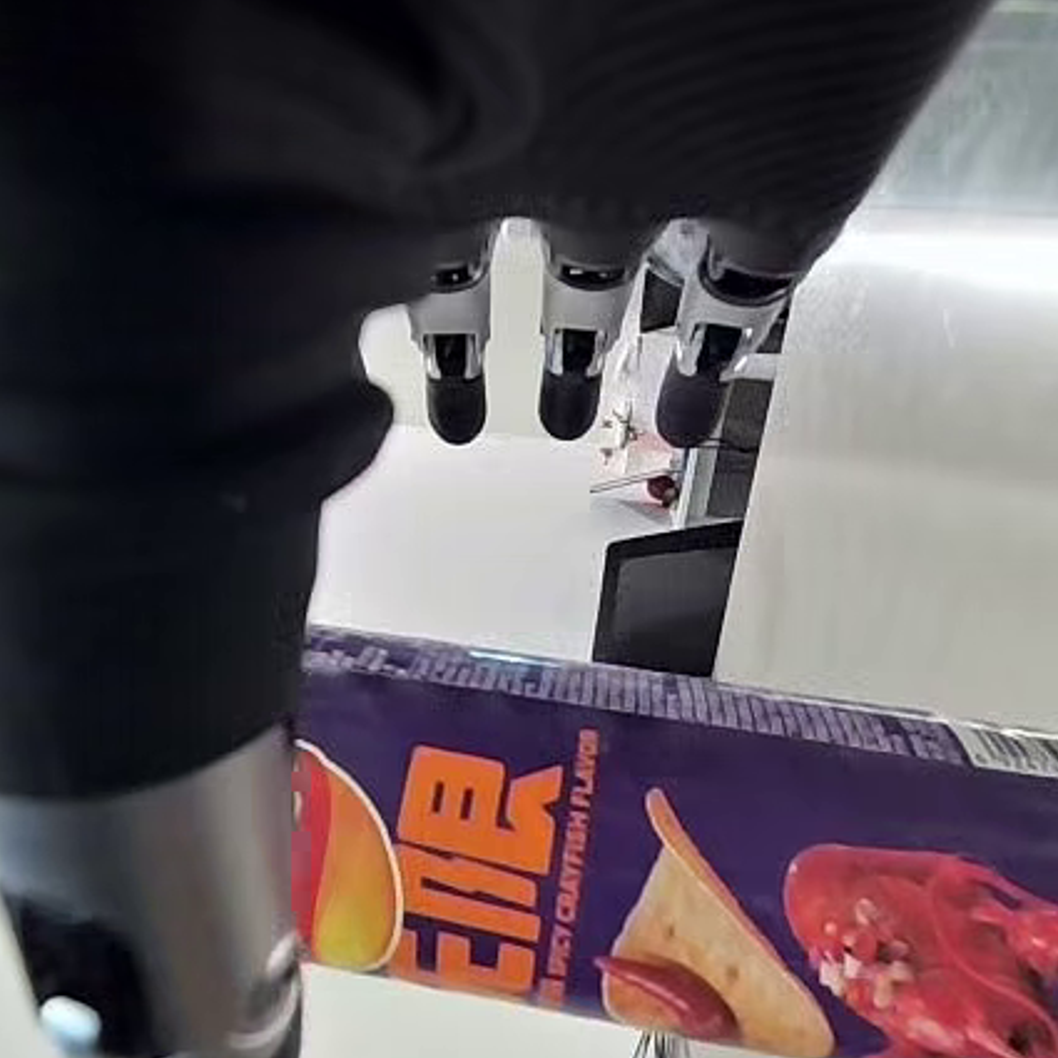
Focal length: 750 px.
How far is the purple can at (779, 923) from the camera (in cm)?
12.1
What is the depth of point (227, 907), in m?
0.069
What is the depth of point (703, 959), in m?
0.117
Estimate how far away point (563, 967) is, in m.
0.119
